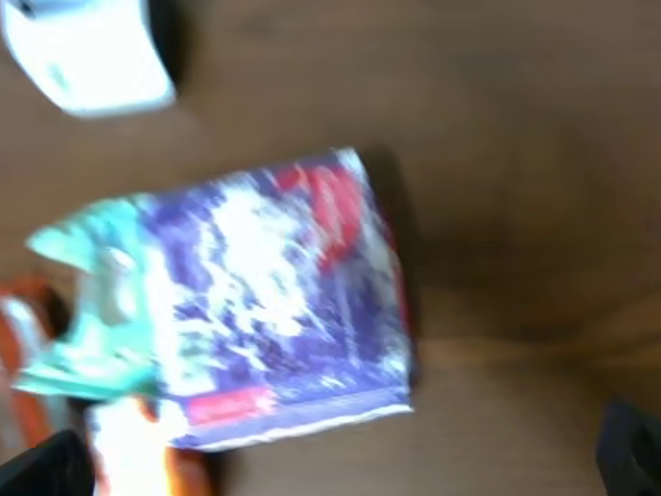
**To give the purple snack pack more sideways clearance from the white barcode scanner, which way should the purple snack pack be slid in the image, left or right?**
Right.

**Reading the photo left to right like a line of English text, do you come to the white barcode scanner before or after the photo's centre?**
Before.

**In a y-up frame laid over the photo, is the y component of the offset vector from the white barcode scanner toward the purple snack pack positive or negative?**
Negative.

